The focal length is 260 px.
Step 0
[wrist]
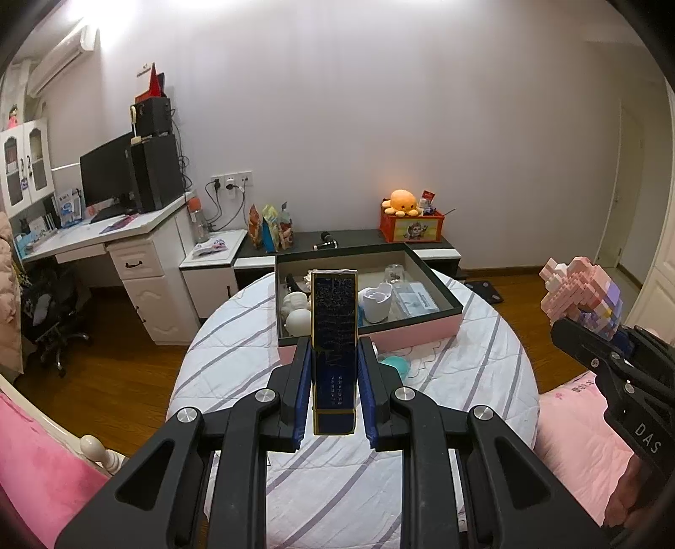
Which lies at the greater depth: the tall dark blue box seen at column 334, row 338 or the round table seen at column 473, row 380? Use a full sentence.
When the tall dark blue box seen at column 334, row 338 and the round table seen at column 473, row 380 are compared by camera distance, the farther is the round table.

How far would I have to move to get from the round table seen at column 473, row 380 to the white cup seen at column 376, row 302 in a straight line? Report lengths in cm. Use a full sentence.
Measured in 3D, the distance from the round table seen at column 473, row 380 to the white cup seen at column 376, row 302 is 19.0 centimeters.

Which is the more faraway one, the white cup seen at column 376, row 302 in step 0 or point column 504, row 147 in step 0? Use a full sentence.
Comparing how far the white cup seen at column 376, row 302 in step 0 and point column 504, row 147 in step 0 are from the camera, the farther is point column 504, row 147 in step 0.

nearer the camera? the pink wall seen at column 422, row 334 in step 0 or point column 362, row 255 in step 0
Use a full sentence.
The pink wall seen at column 422, row 334 in step 0 and point column 362, row 255 in step 0 differ in depth, and the closer of them is the pink wall seen at column 422, row 334 in step 0.

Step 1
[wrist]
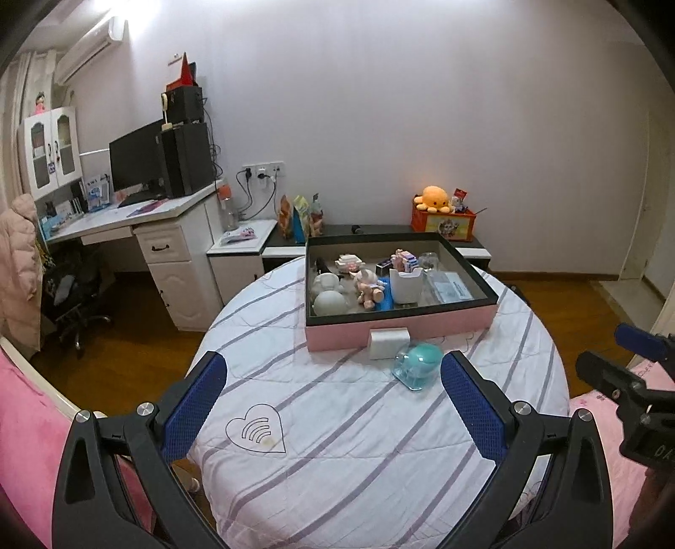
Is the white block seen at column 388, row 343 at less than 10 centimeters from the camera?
No

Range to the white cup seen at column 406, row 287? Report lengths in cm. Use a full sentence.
In this image, the depth of the white cup seen at column 406, row 287 is roughly 38.2 centimeters.

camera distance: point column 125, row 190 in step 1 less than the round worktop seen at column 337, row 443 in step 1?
No

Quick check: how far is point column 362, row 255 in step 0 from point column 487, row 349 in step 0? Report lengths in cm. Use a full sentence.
The actual distance between point column 362, row 255 in step 0 and point column 487, row 349 in step 0 is close to 31.0 centimeters.

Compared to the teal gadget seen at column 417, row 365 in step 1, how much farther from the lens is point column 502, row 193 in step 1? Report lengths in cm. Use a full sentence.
Point column 502, row 193 in step 1 is more remote from the camera than the teal gadget seen at column 417, row 365 in step 1 by 103.8 centimeters.

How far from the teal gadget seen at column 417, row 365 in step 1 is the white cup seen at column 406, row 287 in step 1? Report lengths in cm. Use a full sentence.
Between the white cup seen at column 406, row 287 in step 1 and the teal gadget seen at column 417, row 365 in step 1, the distance is 13.6 centimeters.

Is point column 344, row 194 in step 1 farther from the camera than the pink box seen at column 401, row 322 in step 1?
Yes

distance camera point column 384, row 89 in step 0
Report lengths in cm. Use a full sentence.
Seen from the camera, point column 384, row 89 in step 0 lies at a depth of 109.7 centimeters.

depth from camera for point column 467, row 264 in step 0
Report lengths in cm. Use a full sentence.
The range from the camera to point column 467, row 264 in step 0 is 172.3 centimeters.

